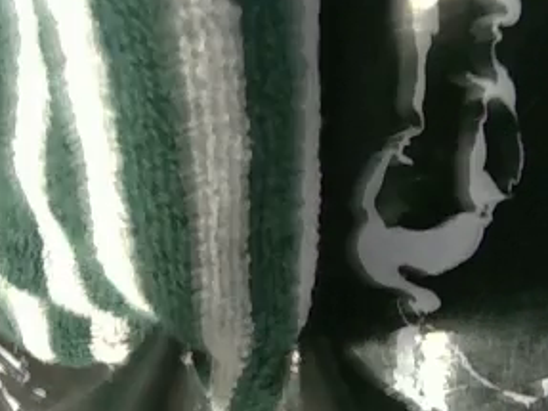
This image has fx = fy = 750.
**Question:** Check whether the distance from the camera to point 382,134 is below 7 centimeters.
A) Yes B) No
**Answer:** B)

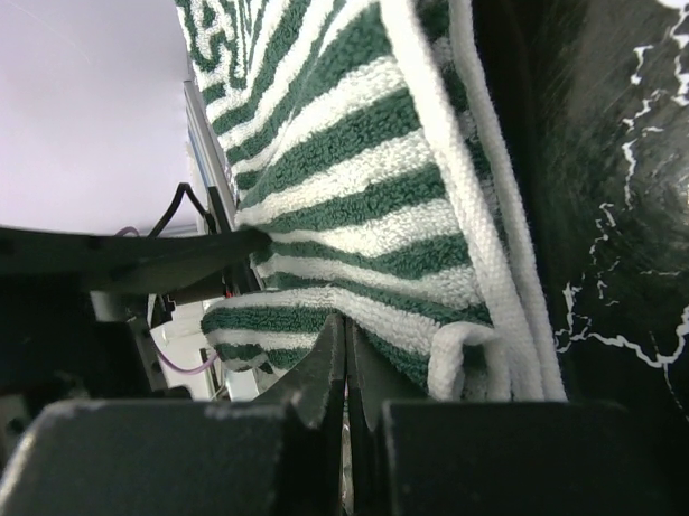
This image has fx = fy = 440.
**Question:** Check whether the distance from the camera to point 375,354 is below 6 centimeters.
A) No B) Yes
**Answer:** A)

